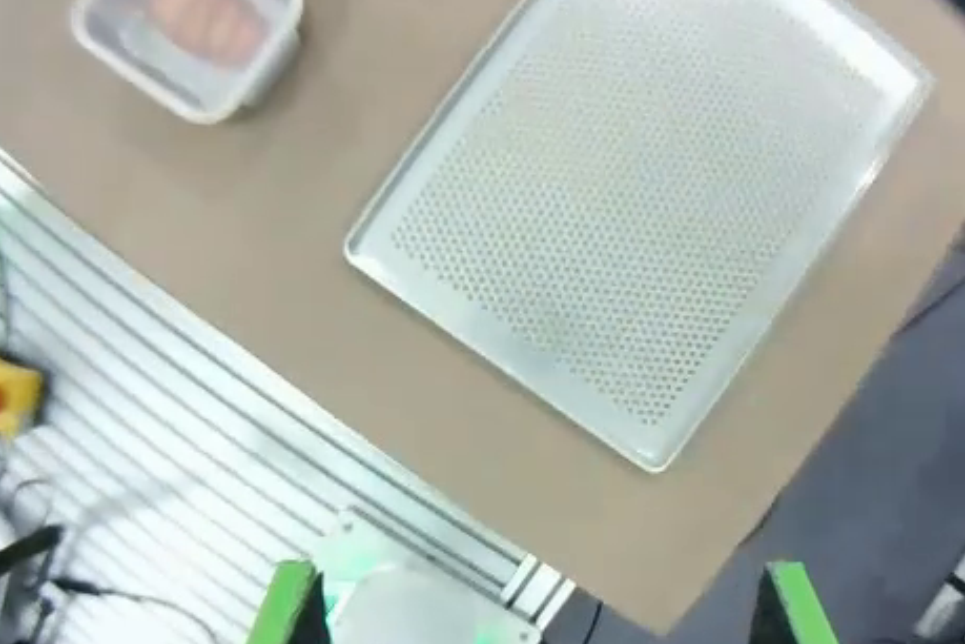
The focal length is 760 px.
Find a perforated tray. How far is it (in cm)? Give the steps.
Position in the image: (612, 205)
Endpoints: (486, 49), (800, 279)
Size in pixels = √((800 - 486)² + (279 - 49)²) = 389 px
Real size ≈ 30.8 cm
Depth = focal length × real size / size in pixels = 760 × 30.8 / 389 = 60.2 cm
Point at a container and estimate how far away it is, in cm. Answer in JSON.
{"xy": [183, 9], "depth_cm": 51.5}
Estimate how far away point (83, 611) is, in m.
0.759
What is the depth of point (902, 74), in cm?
56.3
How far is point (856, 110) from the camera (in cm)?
56.9
